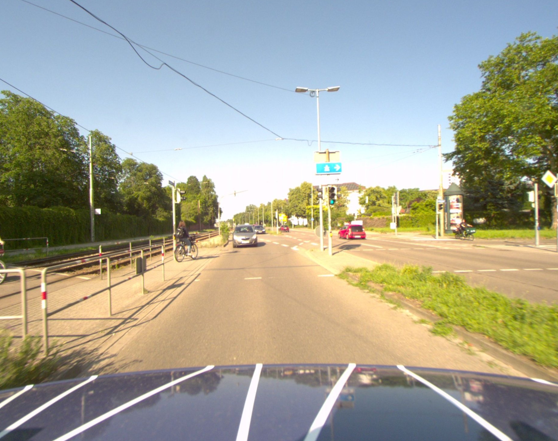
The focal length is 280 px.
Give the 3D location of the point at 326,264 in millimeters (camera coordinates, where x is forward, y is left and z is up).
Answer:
(10897, -1795, -1726)

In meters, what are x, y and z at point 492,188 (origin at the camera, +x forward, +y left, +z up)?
(44.57, -32.24, 4.87)

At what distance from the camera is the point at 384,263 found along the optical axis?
11230 millimetres

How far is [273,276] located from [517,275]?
278 inches

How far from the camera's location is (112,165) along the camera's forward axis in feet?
94.5

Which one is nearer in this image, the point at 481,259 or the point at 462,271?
the point at 462,271

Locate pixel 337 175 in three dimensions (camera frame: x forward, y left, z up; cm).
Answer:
(1254, -252, 199)

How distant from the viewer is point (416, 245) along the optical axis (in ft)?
62.4

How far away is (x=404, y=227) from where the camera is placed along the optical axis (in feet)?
151

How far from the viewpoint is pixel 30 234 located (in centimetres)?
1865

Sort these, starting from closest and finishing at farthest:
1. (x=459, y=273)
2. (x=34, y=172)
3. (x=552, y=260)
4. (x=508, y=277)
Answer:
(x=508, y=277) < (x=459, y=273) < (x=552, y=260) < (x=34, y=172)

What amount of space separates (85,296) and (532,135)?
3258 centimetres

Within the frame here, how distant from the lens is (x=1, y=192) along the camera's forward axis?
1082 inches

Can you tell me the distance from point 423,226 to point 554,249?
30241mm

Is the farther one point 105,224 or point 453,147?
point 453,147

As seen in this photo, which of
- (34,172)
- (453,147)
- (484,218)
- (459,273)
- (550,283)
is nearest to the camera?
(550,283)

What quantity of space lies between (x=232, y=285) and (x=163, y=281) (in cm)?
202

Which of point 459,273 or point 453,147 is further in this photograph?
point 453,147

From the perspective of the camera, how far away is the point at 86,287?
7.04 m

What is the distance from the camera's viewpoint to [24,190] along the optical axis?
80.4 feet

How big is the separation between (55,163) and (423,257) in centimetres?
3063

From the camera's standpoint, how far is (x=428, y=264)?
431 inches

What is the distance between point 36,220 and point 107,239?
397 inches
